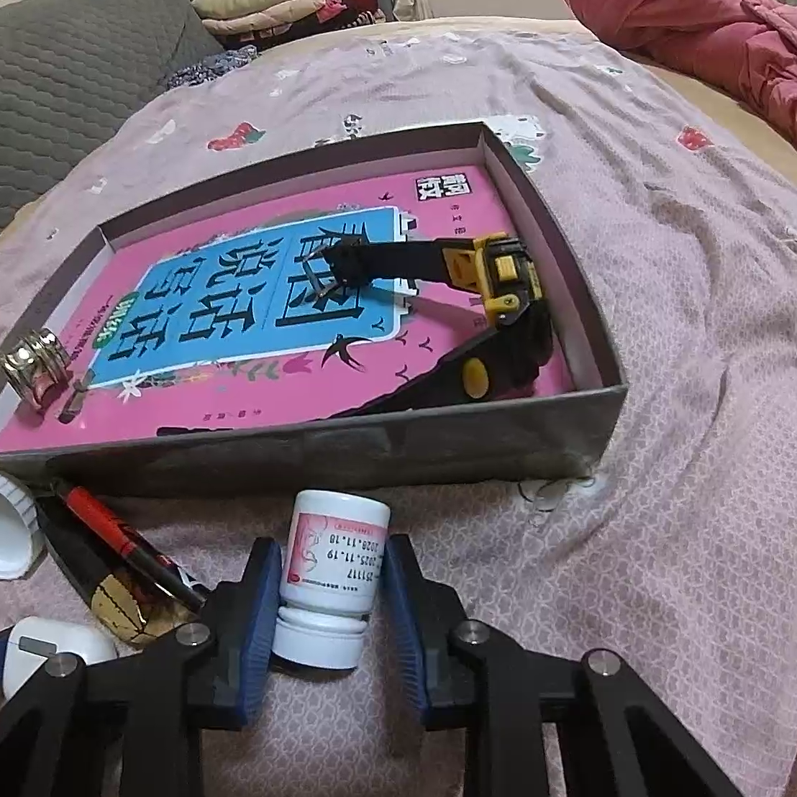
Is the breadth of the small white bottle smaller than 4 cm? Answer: yes
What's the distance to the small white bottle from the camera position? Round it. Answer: 10 cm
